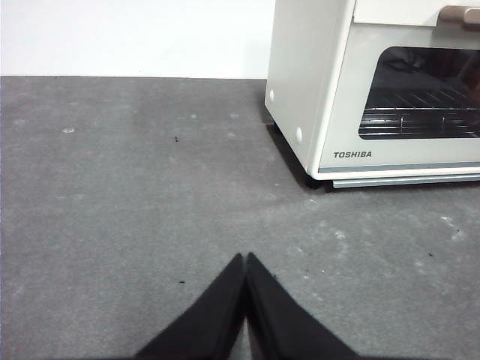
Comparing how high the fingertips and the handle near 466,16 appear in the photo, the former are lower.
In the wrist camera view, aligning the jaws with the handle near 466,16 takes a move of 16.3 centimetres to the right and 9.7 centimetres up.
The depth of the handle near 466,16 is 25.4 centimetres.
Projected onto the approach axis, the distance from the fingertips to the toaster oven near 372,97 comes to 21.2 centimetres.
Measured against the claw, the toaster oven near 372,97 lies right.
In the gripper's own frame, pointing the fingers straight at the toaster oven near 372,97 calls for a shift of 11.4 centimetres to the right and 3.3 centimetres up.
